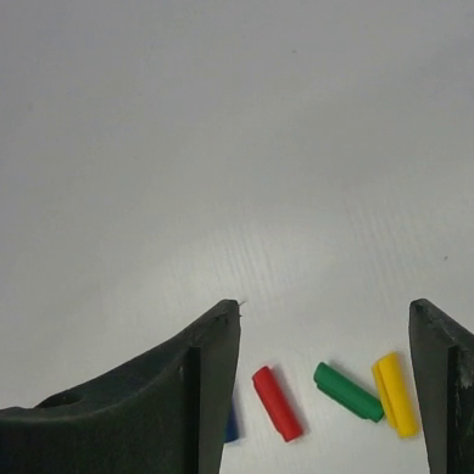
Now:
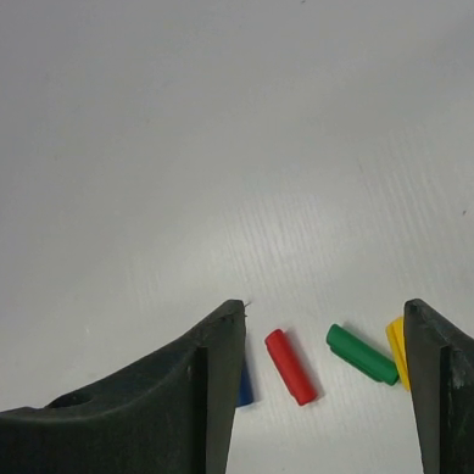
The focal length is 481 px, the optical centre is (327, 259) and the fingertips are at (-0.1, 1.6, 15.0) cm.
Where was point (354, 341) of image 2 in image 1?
[340, 379]
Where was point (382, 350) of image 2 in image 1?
[367, 388]
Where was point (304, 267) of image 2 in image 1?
[291, 305]
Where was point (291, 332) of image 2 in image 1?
[278, 368]
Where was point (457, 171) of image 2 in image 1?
[439, 217]
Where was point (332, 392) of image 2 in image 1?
[317, 429]
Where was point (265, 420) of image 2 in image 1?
[249, 456]
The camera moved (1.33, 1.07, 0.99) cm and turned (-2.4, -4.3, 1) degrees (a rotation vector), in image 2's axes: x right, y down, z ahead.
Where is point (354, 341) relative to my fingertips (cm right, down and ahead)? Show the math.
Match in image 1: (340, 379)
Lens distortion: small
Without the rotation = (340, 379) rotated by (2.4, 4.3, -1) degrees = (378, 358)
Parallax in x = 378 - 354 = 24 px
Pixels from centre = 378 - 327 = 51 px
Depth = (focal length × move right - pixels from centre × move ahead) / parallax = (481 × 1.33 - 51 × 0.99) / 24 = (639.73 - 50.49) / 24 = 589.24 / 24 = 24.6 cm
Right of the camera = (x - centre x) × depth / focal length = (354 - 327) × 24.6 / 481 = 1.4 cm
Down from the camera = (y - centre y) × depth / focal length = (341 - 259) × 24.6 / 481 = 4.2 cm
Offset = (right, down, depth) - fingertips = (1.4, 4.2, 24.6) - (-0.1, 1.6, 15.0) = (1.5, 2.6, 9.6) cm
Between the fingers? no
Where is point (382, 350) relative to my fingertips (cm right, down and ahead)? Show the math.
Match in image 1: (367, 388)
Lens distortion: small
Without the rotation = (367, 388) rotated by (2.4, 4.3, -1) degrees = (405, 367)
Parallax in x = 405 - 382 = 23 px
Pixels from centre = 405 - 327 = 78 px
Depth = (focal length × move right - pixels from centre × move ahead) / parallax = (481 × 1.33 - 78 × 0.99) / 23 = (639.73 - 77.22) / 23 = 562.51 / 23 = 24.5 cm
Right of the camera = (x - centre x) × depth / focal length = (382 - 327) × 24.5 / 481 = 2.8 cm
Down from the camera = (y - centre y) × depth / focal length = (350 - 259) × 24.5 / 481 = 4.6 cm
Offset = (right, down, depth) - fingertips = (2.8, 4.6, 24.5) - (-0.1, 1.6, 15.0) = (2.9, 3.0, 9.5) cm
Between the fingers? no
